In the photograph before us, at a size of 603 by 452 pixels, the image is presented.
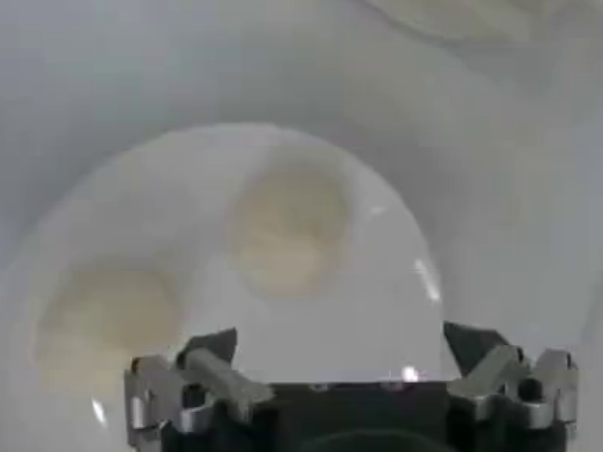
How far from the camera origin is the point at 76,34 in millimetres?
310

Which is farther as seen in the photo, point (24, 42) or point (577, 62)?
point (577, 62)

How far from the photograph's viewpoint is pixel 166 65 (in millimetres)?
329

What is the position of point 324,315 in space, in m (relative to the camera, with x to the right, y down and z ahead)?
(0.018, 0.065, 0.373)

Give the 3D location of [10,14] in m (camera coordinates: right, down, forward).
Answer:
(-0.171, -0.124, 0.297)

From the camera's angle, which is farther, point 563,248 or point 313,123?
point 563,248

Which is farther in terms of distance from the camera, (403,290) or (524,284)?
(524,284)

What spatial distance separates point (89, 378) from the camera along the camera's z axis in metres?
0.32

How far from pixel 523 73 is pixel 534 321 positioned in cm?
22.2

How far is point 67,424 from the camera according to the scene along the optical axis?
1.028ft

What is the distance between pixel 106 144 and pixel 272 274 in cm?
13.8

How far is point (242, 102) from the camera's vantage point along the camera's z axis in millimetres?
349

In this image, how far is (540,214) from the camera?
448 millimetres

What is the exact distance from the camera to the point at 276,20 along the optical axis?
35.4cm

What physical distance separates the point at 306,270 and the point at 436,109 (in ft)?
0.56

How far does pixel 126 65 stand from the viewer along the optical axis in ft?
1.05

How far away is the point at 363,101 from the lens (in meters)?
0.38

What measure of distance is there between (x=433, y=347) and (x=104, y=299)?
24.1 centimetres

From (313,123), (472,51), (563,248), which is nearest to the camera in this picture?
(313,123)

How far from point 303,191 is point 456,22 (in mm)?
192

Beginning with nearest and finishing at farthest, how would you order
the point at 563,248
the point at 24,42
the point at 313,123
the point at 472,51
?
the point at 24,42 → the point at 313,123 → the point at 472,51 → the point at 563,248

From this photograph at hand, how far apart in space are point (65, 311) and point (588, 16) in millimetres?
505

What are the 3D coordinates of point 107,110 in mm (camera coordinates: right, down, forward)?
(-121, -72, 319)
